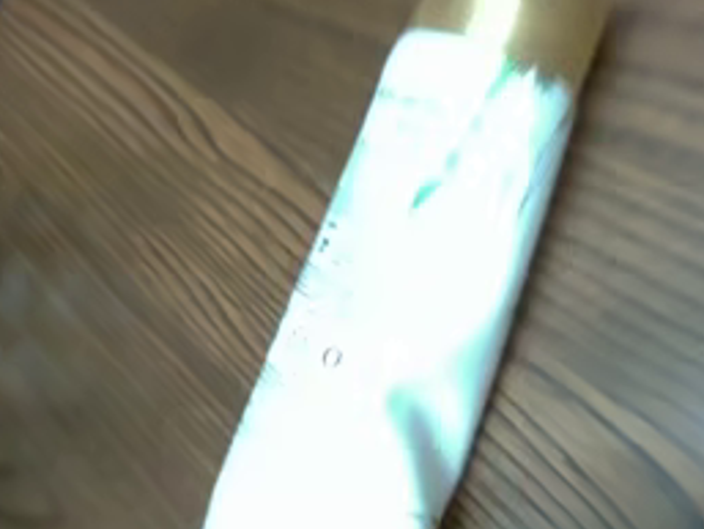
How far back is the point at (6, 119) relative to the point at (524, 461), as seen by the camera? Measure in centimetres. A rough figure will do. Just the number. 14
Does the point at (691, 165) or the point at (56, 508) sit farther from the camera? point at (56, 508)
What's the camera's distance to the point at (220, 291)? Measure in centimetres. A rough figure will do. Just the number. 31
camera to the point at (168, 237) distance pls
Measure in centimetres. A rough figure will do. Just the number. 32
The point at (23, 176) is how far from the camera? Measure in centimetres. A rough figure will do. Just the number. 37
